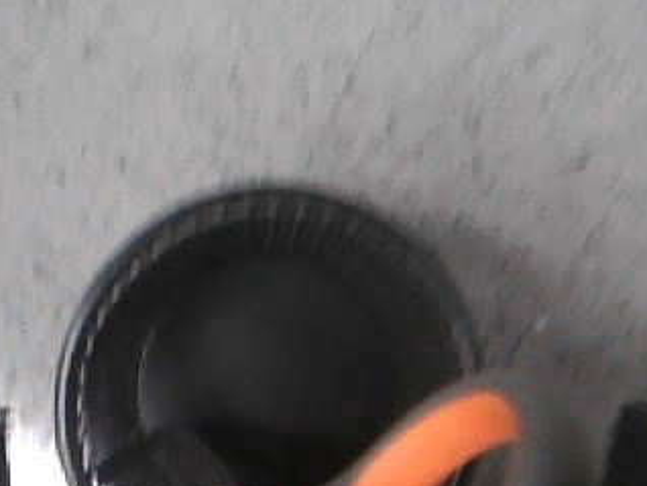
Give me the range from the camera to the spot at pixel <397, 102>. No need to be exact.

Approximately 317 millimeters

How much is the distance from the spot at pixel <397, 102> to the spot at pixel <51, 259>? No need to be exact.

Approximately 118 millimeters

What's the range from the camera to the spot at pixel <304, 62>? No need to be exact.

Approximately 316 millimeters

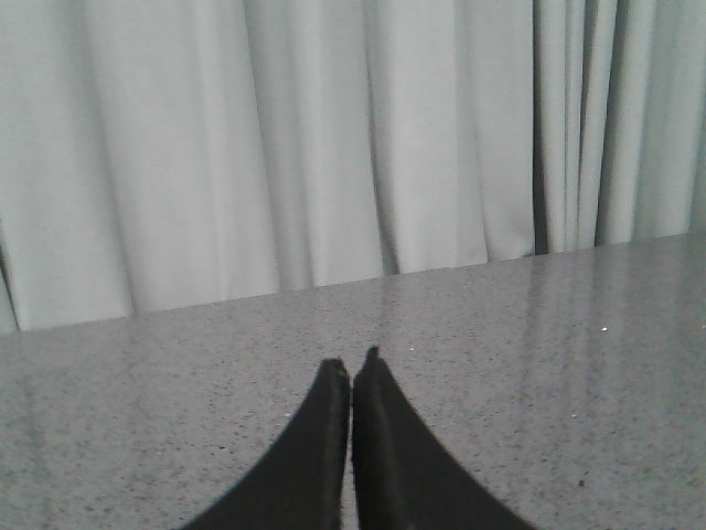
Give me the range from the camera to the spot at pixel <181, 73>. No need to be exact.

Approximately 544 millimeters

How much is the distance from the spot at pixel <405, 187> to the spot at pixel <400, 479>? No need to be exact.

Approximately 610 millimeters

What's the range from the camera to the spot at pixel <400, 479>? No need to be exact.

Approximately 72 millimeters

